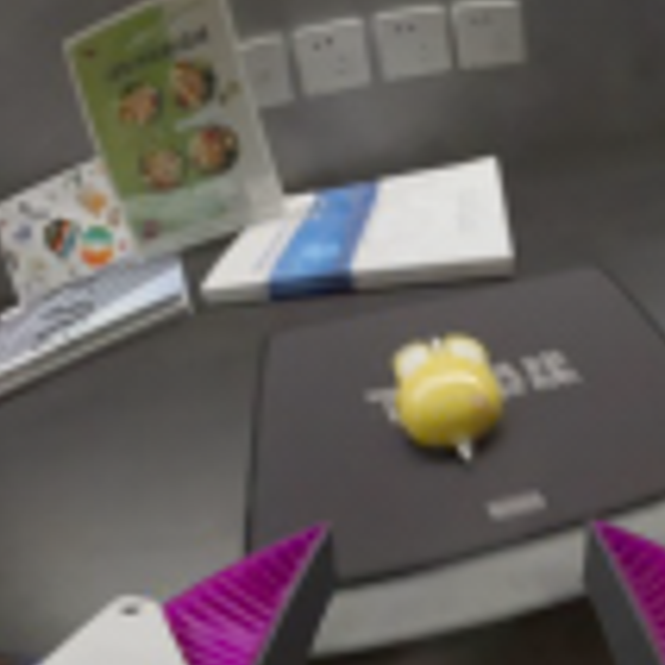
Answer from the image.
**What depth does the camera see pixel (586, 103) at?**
67.0 centimetres

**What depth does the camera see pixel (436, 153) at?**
71.0 centimetres

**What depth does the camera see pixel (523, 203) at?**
59.3 centimetres

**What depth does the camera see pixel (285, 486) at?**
32.0 centimetres

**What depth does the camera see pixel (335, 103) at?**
67.1 centimetres

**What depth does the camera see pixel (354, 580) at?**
25.4 centimetres

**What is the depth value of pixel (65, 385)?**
49.2 centimetres

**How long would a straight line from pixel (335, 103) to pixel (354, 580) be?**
59.1 centimetres

